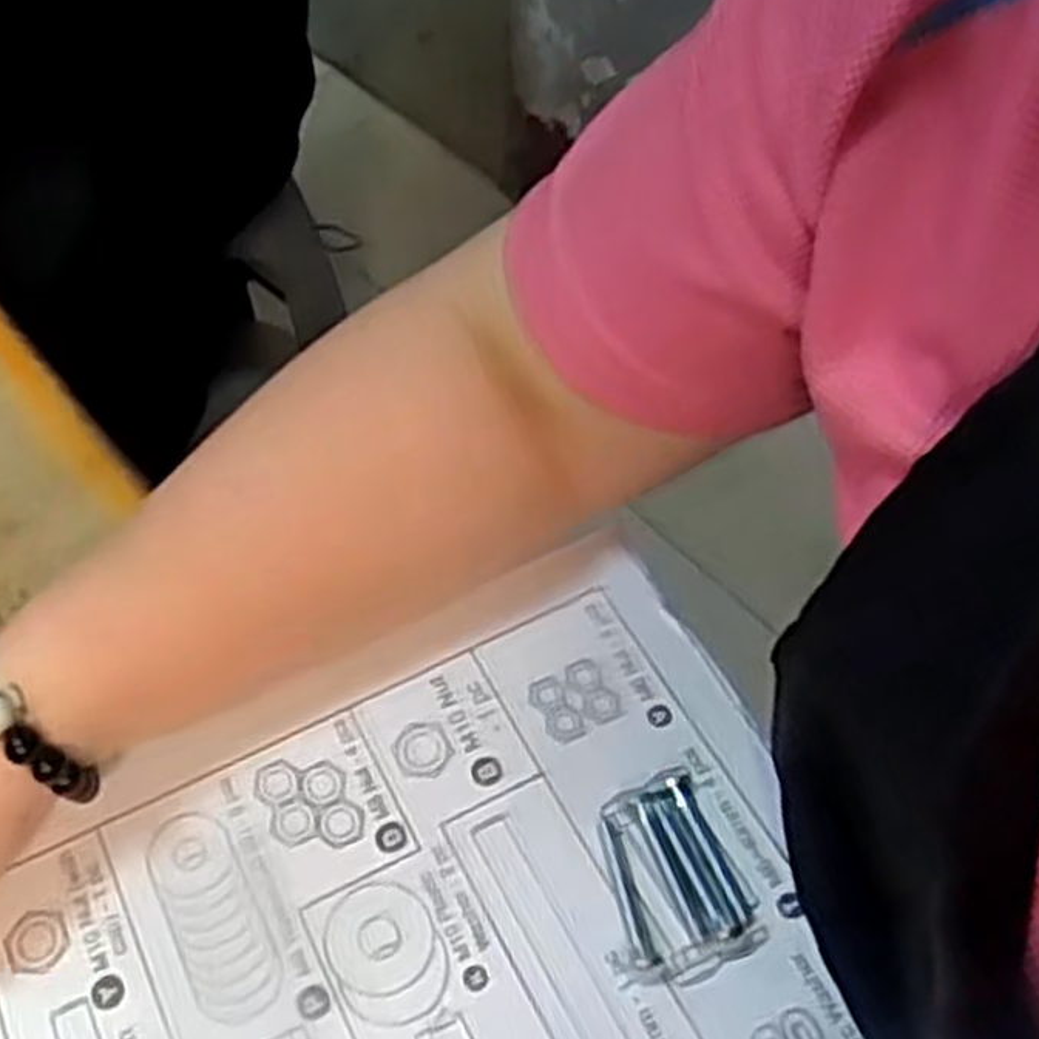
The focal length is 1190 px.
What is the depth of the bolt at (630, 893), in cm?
32.8
